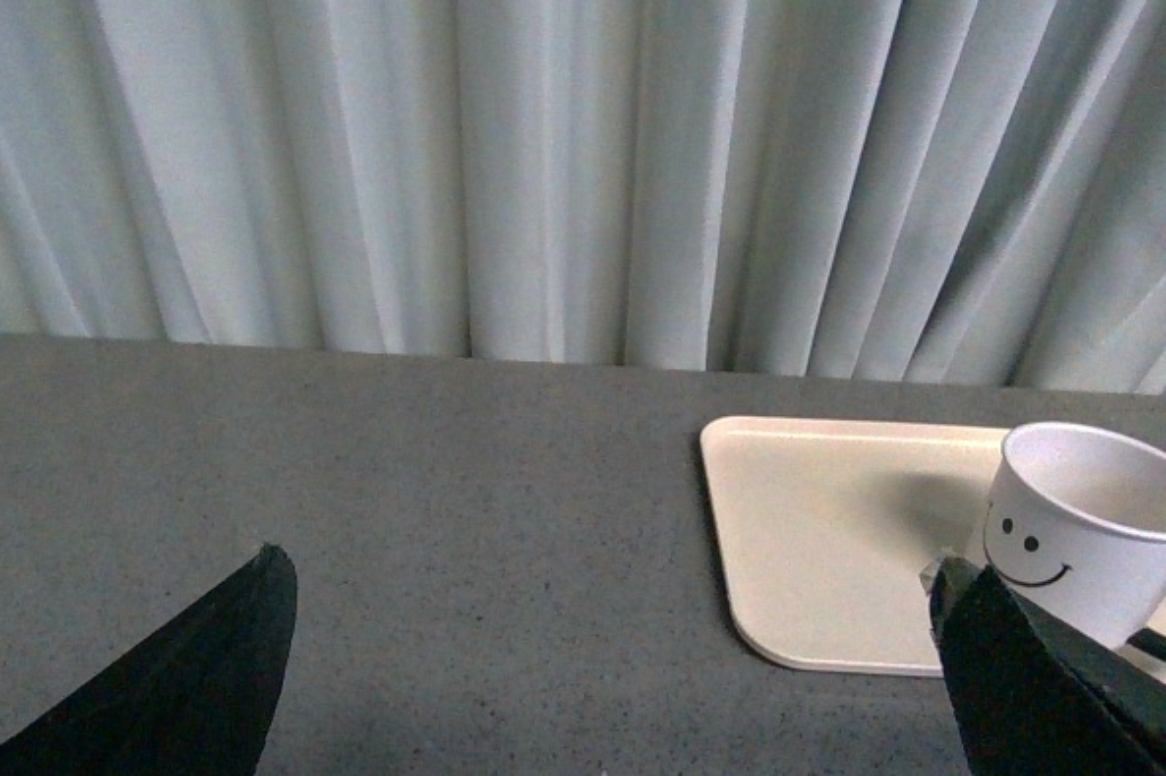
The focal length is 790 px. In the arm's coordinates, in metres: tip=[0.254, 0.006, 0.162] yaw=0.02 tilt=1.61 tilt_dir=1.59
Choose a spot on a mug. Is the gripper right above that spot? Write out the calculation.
Mug: pixel (1072, 523)
Spot straight below the gripper: below the picture
Error right in the picture ≈ 0.232 m
Error up in the picture ≈ 0.201 m
Picture right, in the arm's axes = (cos(yaw), sin(yaw)) = (cos(0.02), sin(0.02)) = (1.000, 0.020)
Picture up, in the arm's axes = (-sin(yaw), cos(yaw)) = (-0.020, 1.000)
Move = error right · picture right + error up · picture up = 0.232 · (1.000, 0.020) + 0.201 · (-0.020, 1.000) = (0.228, 0.206) m
New position = tip + move = (0.254, 0.006) + (0.228, 0.206) = (0.482, 0.212) m
Distance to move = √(0.228² + 0.206²) = 0.307 m
Lined up (within 0.02 m)? 0.307 ≥ 0.02, so no
